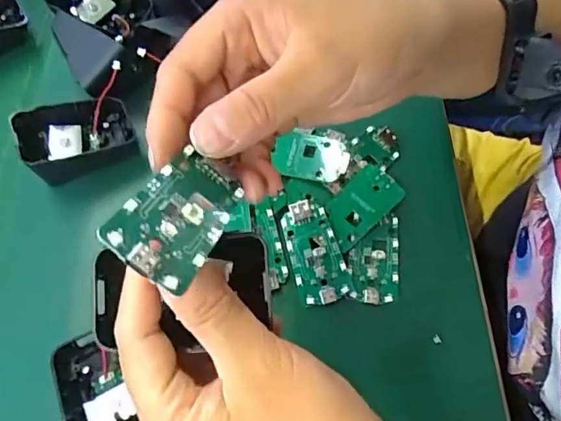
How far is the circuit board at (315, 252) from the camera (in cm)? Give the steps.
Edges: (293, 202), (331, 304)
Physical size ≈ 6.6 cm
Apparent size = √((331 − 293)² + (304 − 202)²) = 109 px
Focal length ≈ 500 px
Depth = focal length × physical size / apparent size = 500 × 6.6 / 109 = 30.3 cm
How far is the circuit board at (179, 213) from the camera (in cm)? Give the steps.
Edges: (213, 160), (135, 271)
Physical size ≈ 4.6 cm
Apparent size = √((213 − 135)² + (271 − 160)²) = 136 px
Depth = focal length × physical size / apparent size = 500 × 4.6 / 136 = 16.9 cm
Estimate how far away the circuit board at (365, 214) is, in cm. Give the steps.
Edges: (334, 232), (393, 178)
Physical size ≈ 5.1 cm
Apparent size = √((393 − 334)² + (232 − 178)²) = 80 px
Depth = focal length × physical size / apparent size = 500 × 5.1 / 80 = 31.9 cm
